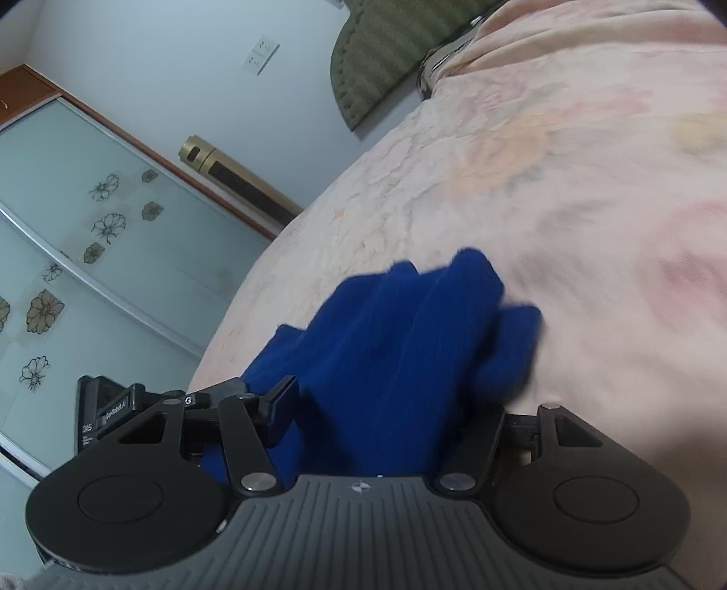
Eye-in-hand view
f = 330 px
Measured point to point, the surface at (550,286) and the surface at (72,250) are 146 cm apart.
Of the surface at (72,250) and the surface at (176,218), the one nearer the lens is the surface at (72,250).
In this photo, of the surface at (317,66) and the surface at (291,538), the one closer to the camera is the surface at (291,538).
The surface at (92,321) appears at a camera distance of 94 cm.
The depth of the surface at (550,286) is 13 cm.
